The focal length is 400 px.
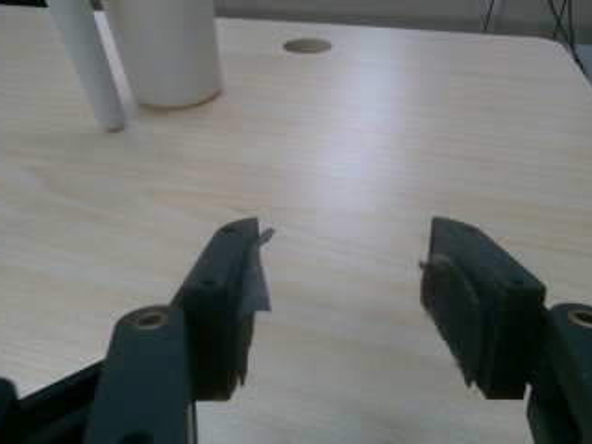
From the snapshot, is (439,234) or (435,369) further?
(435,369)

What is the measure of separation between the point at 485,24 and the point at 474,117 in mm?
1361

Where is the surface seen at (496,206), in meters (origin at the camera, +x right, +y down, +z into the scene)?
(0.101, -0.008, 0.199)

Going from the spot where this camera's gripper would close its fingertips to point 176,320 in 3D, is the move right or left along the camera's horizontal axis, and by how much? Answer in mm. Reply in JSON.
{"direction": "left", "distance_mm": 32}

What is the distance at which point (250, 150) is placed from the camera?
251 millimetres

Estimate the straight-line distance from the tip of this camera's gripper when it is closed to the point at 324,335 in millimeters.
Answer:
51

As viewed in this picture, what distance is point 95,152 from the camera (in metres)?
0.257

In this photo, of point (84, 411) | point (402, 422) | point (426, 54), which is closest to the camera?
point (84, 411)

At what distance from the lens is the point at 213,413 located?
0.130m

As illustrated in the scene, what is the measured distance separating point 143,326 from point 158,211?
15.1 cm

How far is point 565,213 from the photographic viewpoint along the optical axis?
19.2 centimetres

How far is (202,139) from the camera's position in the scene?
26.4cm

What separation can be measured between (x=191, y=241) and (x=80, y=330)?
5.8cm

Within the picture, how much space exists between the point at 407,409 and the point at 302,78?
27.8 cm

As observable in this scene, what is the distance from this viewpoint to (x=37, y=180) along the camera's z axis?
0.773 feet

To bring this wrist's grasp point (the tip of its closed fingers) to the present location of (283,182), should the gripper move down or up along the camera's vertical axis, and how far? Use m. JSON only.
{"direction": "up", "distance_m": 0.028}

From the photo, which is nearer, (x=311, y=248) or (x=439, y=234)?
(x=439, y=234)

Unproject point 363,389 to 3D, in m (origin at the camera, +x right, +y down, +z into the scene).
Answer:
(0.023, 0.056, 0.133)

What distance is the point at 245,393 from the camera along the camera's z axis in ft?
0.441

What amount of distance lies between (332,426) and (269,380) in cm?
2.6

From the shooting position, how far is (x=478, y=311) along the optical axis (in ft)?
0.244

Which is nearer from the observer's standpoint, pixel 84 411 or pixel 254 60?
pixel 84 411

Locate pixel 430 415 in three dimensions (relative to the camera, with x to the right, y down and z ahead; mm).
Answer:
(43, 61, 126)

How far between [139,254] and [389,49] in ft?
1.055

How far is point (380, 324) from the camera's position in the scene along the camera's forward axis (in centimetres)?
15.1

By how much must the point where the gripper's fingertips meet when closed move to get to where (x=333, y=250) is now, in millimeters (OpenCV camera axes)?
(5, 6, 70)

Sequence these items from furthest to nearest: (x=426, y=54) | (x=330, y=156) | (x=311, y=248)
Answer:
(x=426, y=54) > (x=330, y=156) > (x=311, y=248)
